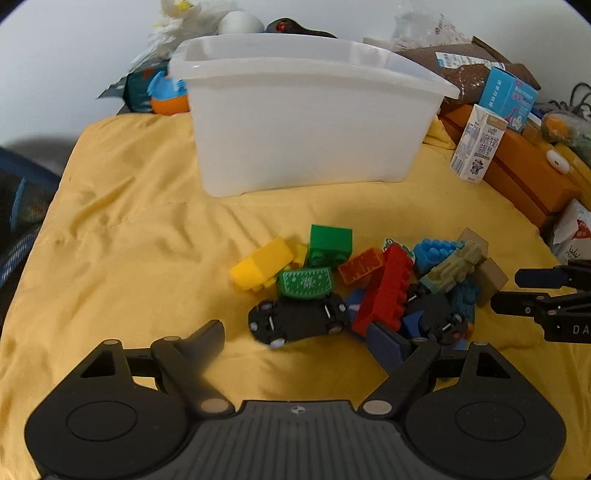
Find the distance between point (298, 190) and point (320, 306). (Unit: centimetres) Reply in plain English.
Roughly 13.7 cm in a straight line.
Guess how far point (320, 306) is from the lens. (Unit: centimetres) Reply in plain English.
It's roughly 17.5 cm from the lens.
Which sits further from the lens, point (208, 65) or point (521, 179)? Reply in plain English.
The more distant is point (521, 179).
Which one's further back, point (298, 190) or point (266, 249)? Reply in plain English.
Farther: point (298, 190)
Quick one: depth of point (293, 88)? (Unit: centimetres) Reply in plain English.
The depth is 17.9 cm.
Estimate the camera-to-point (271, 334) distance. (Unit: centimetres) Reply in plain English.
About 16.0 cm from the camera.
